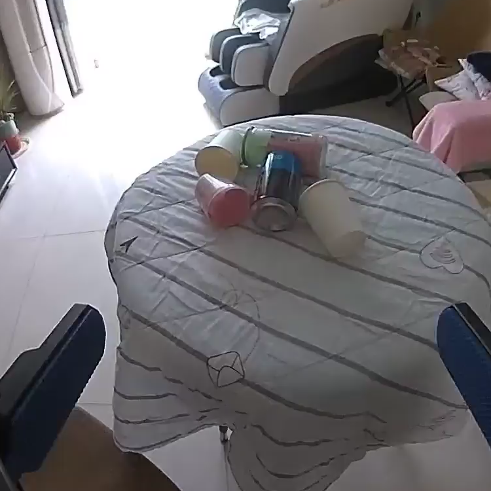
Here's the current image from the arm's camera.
Answer true or false: the pink cup at (224, 201) is to the right of the white paper cup at (326, 204). false
If one person said the pink cup at (224, 201) is left of the white paper cup at (326, 204) and another said the white paper cup at (326, 204) is left of the pink cup at (224, 201), which claim would be wrong, the second claim or the first claim? the second claim
